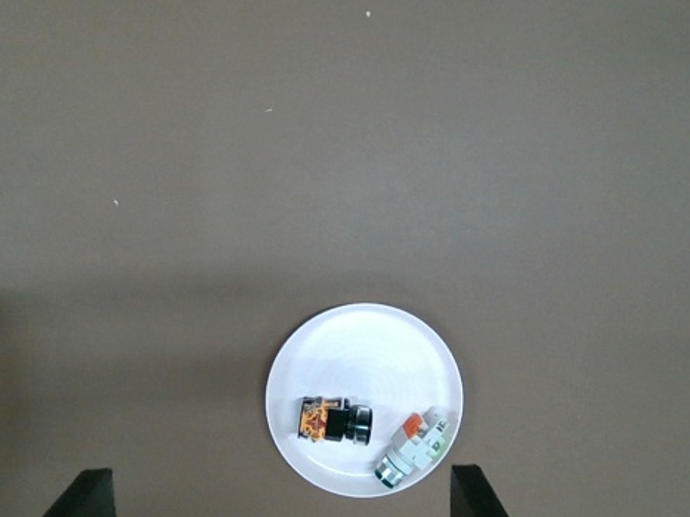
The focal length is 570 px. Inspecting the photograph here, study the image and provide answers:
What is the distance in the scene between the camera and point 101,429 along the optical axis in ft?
1.762

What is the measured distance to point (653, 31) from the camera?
555 millimetres

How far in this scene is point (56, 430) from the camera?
0.535m

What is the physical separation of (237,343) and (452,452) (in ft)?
0.771

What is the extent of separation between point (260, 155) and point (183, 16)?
0.485 ft

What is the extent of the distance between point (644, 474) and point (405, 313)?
0.290 meters

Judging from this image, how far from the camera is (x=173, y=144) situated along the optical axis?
1.750 ft

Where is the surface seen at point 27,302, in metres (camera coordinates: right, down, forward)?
(-0.304, 0.042, 0.530)

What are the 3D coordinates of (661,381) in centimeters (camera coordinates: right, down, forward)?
(30.8, 12.1, 56.6)

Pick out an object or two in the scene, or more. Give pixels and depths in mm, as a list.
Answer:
- plate (361, 341): 544 mm
- switch (334, 423): 518 mm

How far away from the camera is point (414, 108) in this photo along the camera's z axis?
1.787 ft

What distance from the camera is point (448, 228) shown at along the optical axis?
1.804ft

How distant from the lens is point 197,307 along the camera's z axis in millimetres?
539

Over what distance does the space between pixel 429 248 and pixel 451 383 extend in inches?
5.10

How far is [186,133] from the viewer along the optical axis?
0.534 meters
